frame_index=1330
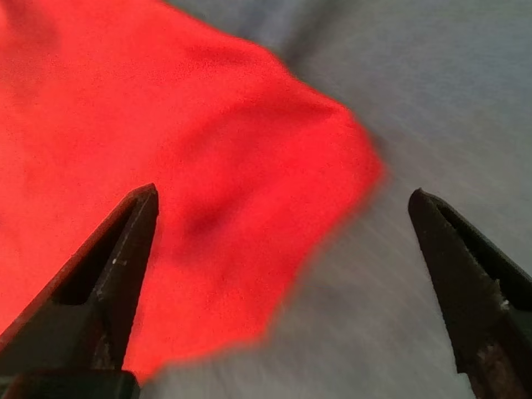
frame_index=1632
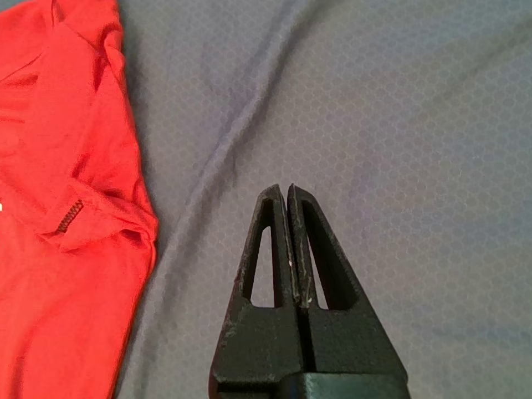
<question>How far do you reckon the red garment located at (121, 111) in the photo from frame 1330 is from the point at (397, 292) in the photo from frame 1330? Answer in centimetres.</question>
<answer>14.0</answer>
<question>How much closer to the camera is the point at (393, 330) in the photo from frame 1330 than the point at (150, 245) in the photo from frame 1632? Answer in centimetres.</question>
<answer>12.7</answer>
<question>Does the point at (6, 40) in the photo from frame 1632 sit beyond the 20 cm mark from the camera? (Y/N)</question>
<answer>Y</answer>
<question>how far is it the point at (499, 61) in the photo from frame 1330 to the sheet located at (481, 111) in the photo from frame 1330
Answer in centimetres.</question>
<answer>1.8</answer>
